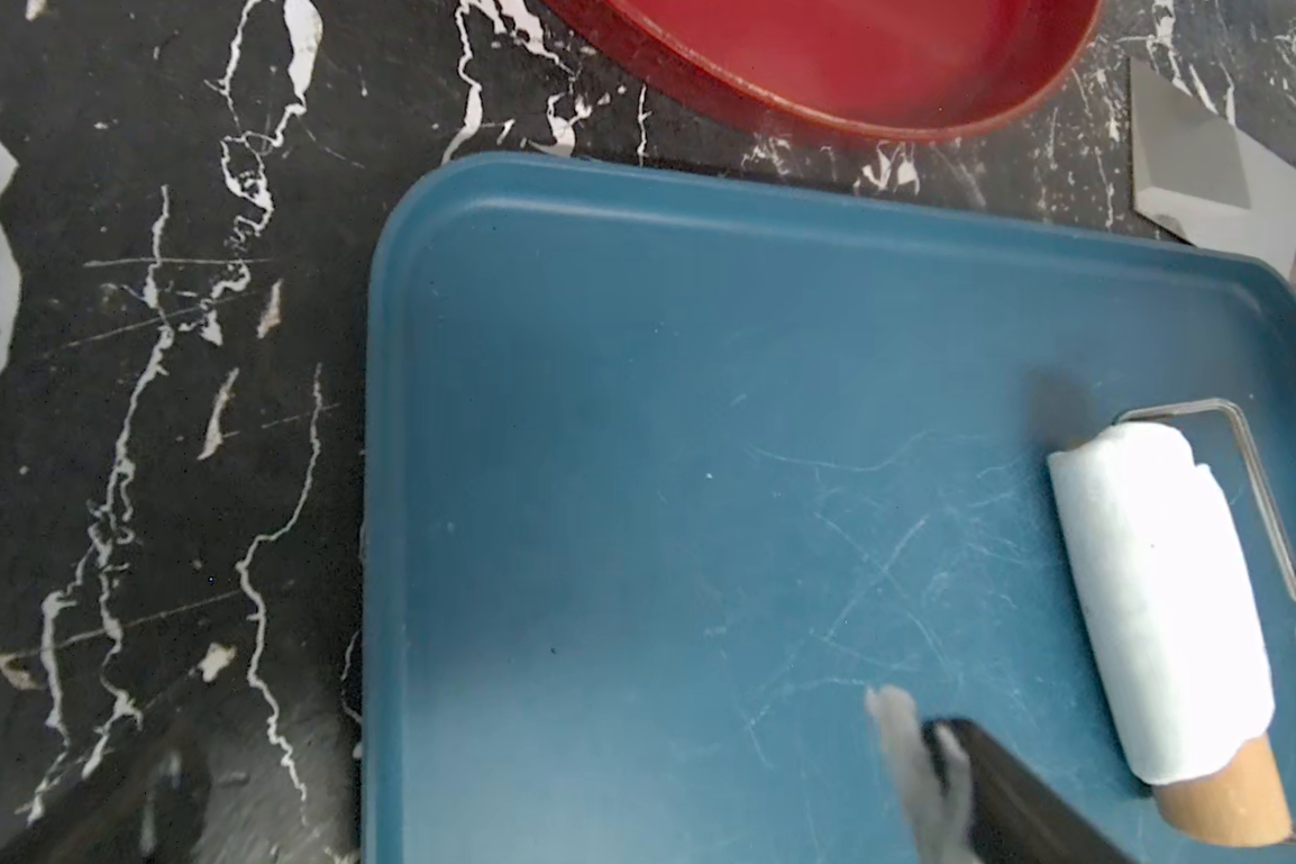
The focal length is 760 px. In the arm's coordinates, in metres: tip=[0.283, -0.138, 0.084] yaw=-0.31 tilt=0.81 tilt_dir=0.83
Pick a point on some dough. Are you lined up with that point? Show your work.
Dough: pixel (1160, 596)
Spot straight below the gripper: (427, 671)
Offset right in the image ≈ 0.207 m
Offset up in the image ≈ 0.010 m
Image right, in the arm's axes = (cos(yaw), sin(yaw)) = (cos(-0.31), sin(-0.31)) = (0.952, -0.305)
Image up, in the arm's axes = (-sin(yaw), cos(yaw)) = (0.305, 0.952)
Move = offset right × image right + offset up × image up = 0.207 × (0.952, -0.305) + 0.010 × (0.305, 0.952) = (0.200, -0.054) m
Goal = tip + move = (0.283, -0.138) + (0.200, -0.054) = (0.483, -0.192) m
Length of the move = √(0.200² + (-0.054)²) = 0.207 m
Lined up (within 0.02 m)? 0.207 ≥ 0.02, so no
